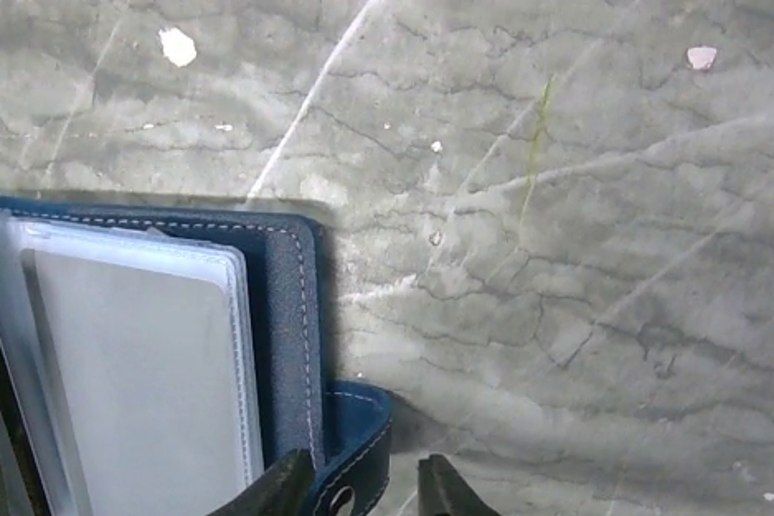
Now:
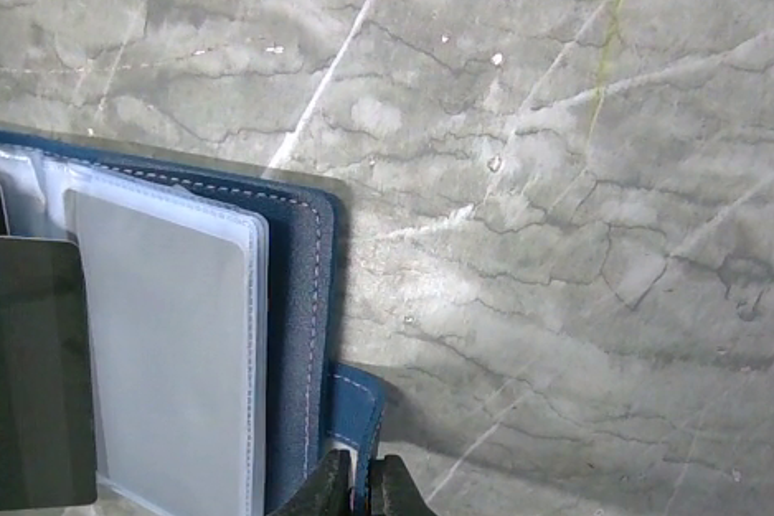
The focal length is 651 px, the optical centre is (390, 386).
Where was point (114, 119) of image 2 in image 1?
[62, 183]
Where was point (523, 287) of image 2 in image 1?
[464, 348]
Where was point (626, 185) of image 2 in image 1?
[555, 261]
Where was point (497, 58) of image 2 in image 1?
[436, 145]
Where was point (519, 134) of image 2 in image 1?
[457, 213]
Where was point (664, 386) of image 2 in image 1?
[592, 434]
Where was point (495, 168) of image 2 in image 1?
[436, 243]
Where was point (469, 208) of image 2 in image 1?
[413, 277]
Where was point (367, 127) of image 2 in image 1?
[315, 202]
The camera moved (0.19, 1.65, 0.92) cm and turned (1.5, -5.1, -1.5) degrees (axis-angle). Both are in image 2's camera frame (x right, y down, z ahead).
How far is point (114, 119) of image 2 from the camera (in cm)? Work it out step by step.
Same point in image 1: (62, 183)
Lens distortion: small
Without the rotation = (62, 183) rotated by (-1.5, 5.1, 1.5) degrees = (139, 202)
Disparity in y = 202 - 119 = 83 px
Pixels from centre = 202 - 386 = -184 px
Depth = (focal length × move down - pixels from centre × move ahead) / disparity = (651 × 1.65 - (-184) × 0.92) / 83 = (1074.15 - (-169.28)) / 83 = 1243.43 / 83 = 15.0 cm
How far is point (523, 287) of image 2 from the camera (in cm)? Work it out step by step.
Same point in image 1: (464, 348)
Lens distortion: small
Without the rotation = (464, 348) rotated by (-1.5, 5.1, 1.5) degrees = (524, 367)
Disparity in y = 367 - 287 = 80 px
Pixels from centre = 367 - 386 = -19 px
Depth = (focal length × move down - pixels from centre × move ahead) / disparity = (651 × 1.65 - (-19) × 0.92) / 80 = (1074.15 - (-17.48)) / 80 = 1091.63 / 80 = 13.6 cm
